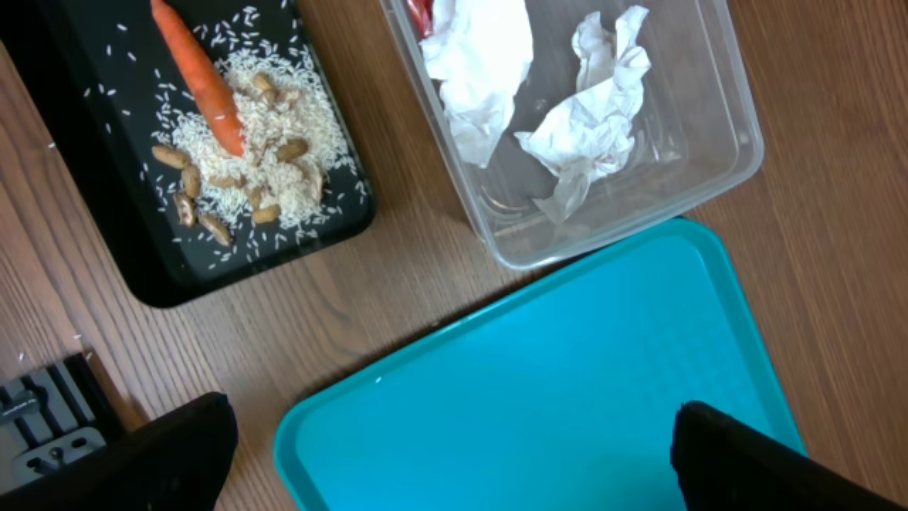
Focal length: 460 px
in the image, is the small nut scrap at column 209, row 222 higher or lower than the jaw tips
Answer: In the image, the small nut scrap at column 209, row 222 appears higher than the jaw tips.
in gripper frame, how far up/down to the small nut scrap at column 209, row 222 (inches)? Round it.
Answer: Shift 2 in down.
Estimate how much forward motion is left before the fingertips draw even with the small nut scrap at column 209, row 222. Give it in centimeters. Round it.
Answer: Something like 25 cm.
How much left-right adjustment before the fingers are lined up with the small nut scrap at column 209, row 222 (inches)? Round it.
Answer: Something like 7 in to the left.
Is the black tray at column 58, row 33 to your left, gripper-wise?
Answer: yes
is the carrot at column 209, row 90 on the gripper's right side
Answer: no
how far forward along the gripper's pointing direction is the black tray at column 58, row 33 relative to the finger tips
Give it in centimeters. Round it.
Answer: Roughly 29 cm.
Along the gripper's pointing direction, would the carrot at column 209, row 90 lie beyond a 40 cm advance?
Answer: no
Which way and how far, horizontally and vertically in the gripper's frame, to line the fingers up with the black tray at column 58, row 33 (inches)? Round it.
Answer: It's 11 in to the left and 3 in up.
